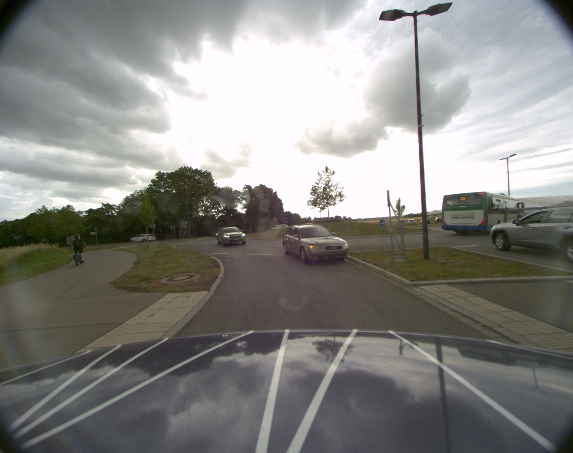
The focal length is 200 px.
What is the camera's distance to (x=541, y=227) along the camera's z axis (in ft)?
20.9

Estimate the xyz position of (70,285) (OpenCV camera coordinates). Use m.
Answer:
(-7.24, 1.87, 6.71)

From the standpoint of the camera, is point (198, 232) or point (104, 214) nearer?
point (198, 232)

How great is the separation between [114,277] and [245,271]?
4802 millimetres

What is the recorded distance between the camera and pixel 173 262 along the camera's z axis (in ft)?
33.5

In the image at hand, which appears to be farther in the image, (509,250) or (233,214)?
(233,214)

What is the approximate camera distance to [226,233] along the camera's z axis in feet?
58.4

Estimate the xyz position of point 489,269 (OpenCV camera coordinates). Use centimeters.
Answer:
(568, 115, 567)

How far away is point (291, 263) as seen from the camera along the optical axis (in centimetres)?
850

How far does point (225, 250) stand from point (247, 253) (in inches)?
95.0

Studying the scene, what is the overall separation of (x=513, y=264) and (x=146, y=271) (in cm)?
1270

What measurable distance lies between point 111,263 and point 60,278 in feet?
10.6

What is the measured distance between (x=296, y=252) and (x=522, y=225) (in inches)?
315

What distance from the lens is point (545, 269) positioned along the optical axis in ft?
18.4

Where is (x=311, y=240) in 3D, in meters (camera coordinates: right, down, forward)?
(0.96, 0.49, 8.14)

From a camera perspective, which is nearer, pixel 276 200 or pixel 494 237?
pixel 494 237

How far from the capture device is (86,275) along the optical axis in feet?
26.9

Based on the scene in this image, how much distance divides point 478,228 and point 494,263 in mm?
9274

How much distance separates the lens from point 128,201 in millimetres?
55089

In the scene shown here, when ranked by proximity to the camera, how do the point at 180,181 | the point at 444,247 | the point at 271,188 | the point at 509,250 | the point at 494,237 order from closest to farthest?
1. the point at 509,250
2. the point at 494,237
3. the point at 444,247
4. the point at 180,181
5. the point at 271,188

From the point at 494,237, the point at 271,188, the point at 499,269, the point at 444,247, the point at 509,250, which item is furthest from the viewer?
the point at 271,188

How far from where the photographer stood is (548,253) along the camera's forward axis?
617 cm

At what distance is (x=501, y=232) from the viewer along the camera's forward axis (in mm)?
7866
